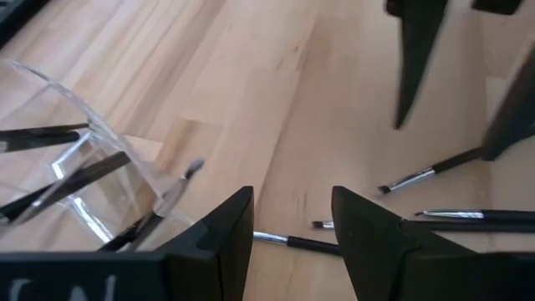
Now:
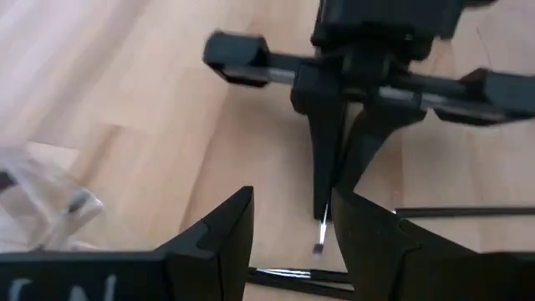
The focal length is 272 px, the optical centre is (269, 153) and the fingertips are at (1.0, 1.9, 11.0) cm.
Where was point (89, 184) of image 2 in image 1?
[173, 170]
